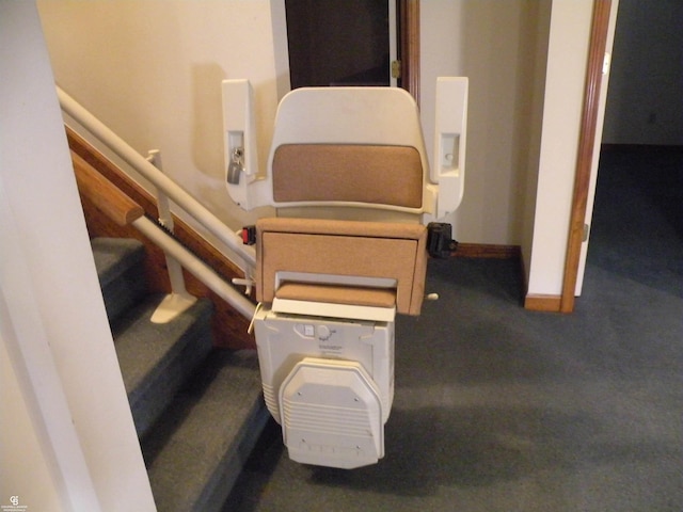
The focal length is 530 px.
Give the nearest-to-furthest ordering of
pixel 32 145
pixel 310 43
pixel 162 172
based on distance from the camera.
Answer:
pixel 32 145
pixel 162 172
pixel 310 43

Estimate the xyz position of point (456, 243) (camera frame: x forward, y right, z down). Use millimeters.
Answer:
(1243, 268, -29)

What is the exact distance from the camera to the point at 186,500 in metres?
1.24

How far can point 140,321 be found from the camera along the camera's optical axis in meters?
1.62

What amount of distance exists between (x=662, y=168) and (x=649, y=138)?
63 cm

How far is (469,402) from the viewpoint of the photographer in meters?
1.81

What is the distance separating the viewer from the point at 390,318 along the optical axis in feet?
3.99

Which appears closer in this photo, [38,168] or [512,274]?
[38,168]

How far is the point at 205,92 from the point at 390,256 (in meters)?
0.82

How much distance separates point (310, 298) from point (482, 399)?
89cm

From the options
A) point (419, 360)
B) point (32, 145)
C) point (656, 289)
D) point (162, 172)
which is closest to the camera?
point (32, 145)

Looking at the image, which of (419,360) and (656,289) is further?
(656,289)

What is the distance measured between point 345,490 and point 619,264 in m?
2.02

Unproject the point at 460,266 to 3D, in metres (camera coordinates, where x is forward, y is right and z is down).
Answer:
(2.86, 0.64, 0.05)

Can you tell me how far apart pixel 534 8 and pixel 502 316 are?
1.38 meters

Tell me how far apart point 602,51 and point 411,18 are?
2.83ft

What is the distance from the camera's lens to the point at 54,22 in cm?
160

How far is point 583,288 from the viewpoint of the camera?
100 inches

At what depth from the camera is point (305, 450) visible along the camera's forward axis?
1.39 metres

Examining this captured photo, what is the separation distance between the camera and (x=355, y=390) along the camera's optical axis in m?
1.27

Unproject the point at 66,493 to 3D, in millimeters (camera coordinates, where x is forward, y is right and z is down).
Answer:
(750, -388, 335)

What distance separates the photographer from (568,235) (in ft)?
7.45

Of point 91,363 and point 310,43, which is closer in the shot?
point 91,363
